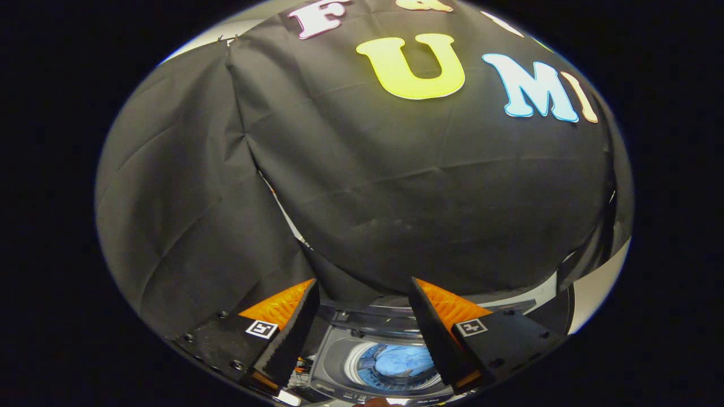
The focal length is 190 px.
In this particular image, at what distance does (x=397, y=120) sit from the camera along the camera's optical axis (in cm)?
51.5

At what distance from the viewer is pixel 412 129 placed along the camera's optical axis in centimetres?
52.8

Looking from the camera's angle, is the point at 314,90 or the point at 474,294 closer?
the point at 314,90

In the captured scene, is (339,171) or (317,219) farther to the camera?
(317,219)

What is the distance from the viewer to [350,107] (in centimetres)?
49.6

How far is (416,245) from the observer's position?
77.9cm

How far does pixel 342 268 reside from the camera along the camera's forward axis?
0.85 metres

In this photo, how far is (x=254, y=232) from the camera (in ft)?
1.87

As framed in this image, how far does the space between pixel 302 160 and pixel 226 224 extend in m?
0.37

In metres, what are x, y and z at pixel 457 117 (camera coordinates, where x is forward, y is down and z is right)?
(0.470, -0.342, 0.290)

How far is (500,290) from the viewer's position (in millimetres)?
863

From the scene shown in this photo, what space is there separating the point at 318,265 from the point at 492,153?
2.814 feet

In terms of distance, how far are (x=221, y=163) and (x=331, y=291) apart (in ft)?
2.67

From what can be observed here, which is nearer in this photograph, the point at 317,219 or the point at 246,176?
the point at 246,176

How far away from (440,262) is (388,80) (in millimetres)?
887

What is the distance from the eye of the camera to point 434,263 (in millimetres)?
822

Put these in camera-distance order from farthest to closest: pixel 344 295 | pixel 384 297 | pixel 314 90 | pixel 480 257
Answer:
pixel 384 297 → pixel 344 295 → pixel 480 257 → pixel 314 90

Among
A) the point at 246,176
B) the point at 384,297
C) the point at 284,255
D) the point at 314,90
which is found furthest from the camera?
the point at 384,297

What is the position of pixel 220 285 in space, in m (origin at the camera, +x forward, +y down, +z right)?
(0.459, 0.308, -0.531)

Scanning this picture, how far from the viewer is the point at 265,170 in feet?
1.86

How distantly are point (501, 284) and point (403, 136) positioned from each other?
3.652ft

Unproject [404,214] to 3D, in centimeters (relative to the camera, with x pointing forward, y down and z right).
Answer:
(70.7, 1.5, 14.5)

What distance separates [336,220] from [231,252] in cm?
43.0
